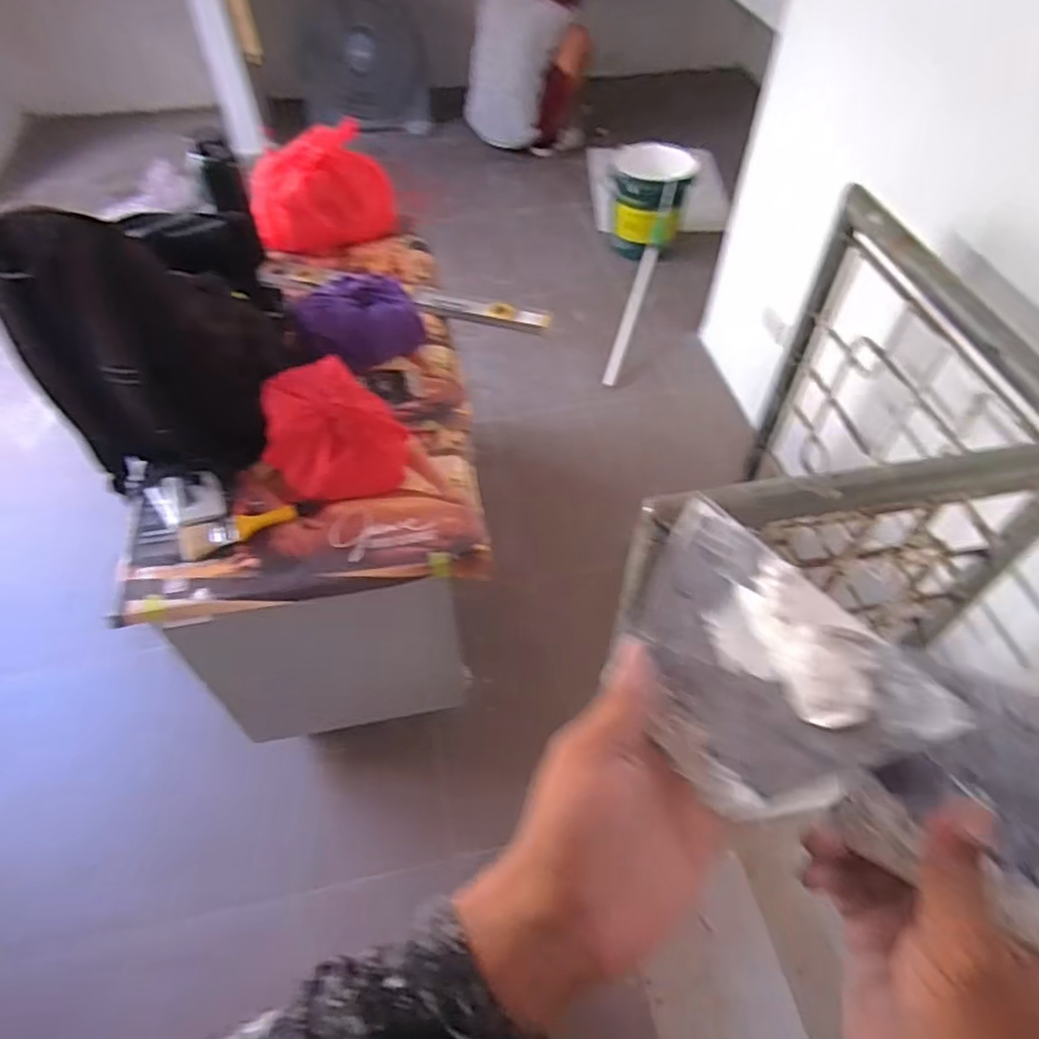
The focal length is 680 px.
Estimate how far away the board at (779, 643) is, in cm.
30.5
